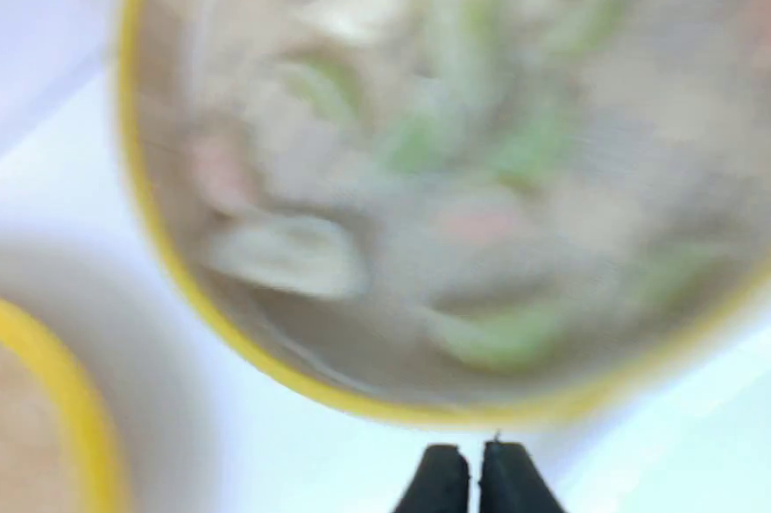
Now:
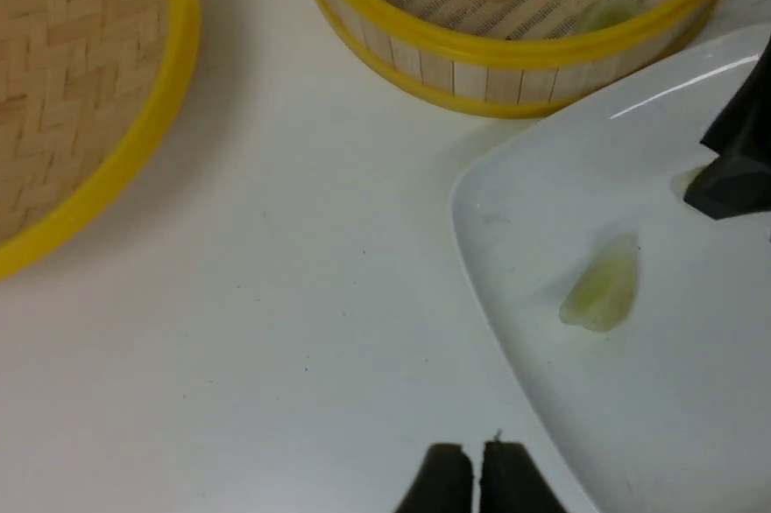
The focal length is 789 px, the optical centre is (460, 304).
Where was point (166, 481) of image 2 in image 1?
out of view
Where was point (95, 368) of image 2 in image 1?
out of view
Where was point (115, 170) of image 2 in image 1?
out of view
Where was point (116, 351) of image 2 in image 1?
out of view
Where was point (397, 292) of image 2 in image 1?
out of view
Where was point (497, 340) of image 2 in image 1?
out of view
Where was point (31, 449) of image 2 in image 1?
out of view
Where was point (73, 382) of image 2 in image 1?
out of view
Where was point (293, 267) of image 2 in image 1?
out of view
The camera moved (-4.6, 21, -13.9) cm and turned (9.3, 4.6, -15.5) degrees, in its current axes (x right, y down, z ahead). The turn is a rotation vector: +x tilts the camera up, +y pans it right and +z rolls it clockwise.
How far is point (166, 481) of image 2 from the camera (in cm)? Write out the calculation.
Match in image 1: out of view, so can't triangulate
Depth by eye: about 40.8 cm
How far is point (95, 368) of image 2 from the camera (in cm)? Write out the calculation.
Match in image 1: out of view, so can't triangulate
Depth by eye: about 42.0 cm
